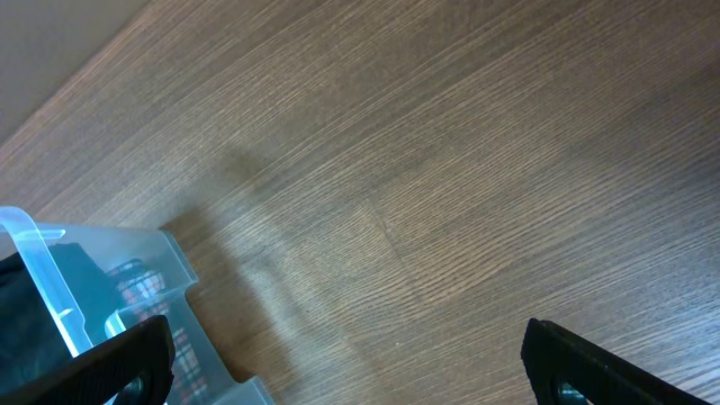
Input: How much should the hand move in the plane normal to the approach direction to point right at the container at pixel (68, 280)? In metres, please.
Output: left by 0.179, then down by 0.066
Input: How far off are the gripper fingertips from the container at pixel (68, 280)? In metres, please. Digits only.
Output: 0.220
